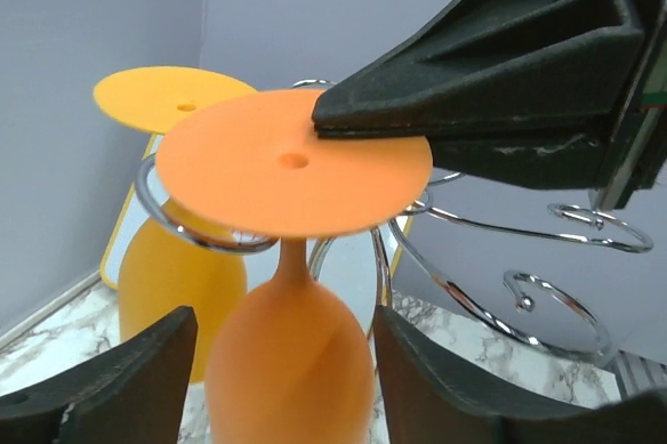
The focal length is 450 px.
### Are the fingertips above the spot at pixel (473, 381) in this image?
yes

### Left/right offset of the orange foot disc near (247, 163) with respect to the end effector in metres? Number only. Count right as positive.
-0.01

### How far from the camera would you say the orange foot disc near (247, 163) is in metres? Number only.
0.12

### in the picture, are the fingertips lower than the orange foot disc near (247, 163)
yes

